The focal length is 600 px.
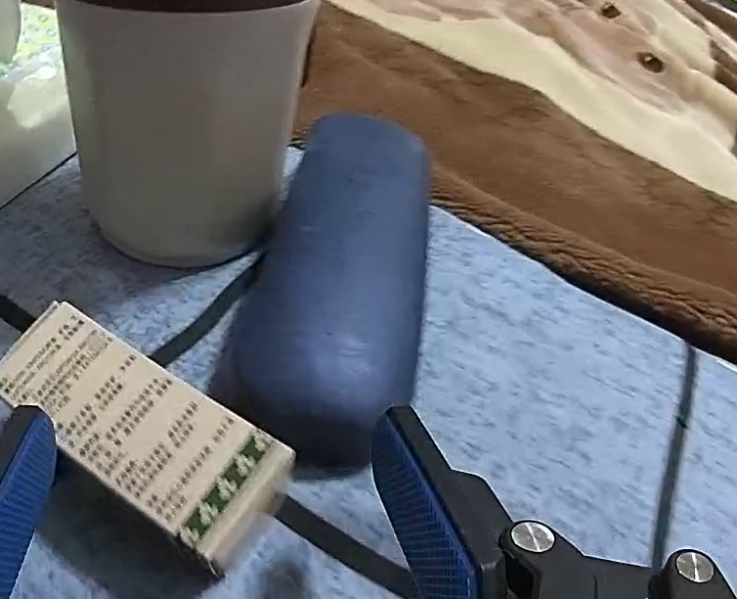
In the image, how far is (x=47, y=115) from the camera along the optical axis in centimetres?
20.2

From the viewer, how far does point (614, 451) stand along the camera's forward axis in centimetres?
20.3

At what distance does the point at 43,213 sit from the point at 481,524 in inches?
8.05

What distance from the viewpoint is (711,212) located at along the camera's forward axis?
17.04 inches

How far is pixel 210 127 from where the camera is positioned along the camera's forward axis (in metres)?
0.168

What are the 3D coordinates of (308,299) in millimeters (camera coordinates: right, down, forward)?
(-18, 0, 180)

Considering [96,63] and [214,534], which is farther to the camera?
[96,63]

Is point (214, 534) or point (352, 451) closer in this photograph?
point (214, 534)

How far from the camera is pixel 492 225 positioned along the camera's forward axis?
12.14 inches

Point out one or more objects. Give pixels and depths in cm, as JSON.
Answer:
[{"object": "navy case", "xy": [336, 293], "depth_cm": 18.4}, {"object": "beige box", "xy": [140, 428], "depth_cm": 12.7}]

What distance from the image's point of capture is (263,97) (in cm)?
17.1

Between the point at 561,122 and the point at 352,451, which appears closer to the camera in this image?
the point at 352,451

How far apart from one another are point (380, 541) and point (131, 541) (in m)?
0.070

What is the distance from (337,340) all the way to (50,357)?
0.079 m

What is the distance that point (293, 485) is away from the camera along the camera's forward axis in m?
0.170

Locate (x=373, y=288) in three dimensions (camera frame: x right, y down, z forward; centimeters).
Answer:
(0.2, -0.4, 19.1)

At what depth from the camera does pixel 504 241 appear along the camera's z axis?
27.7 centimetres

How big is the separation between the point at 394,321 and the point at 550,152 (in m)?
0.304
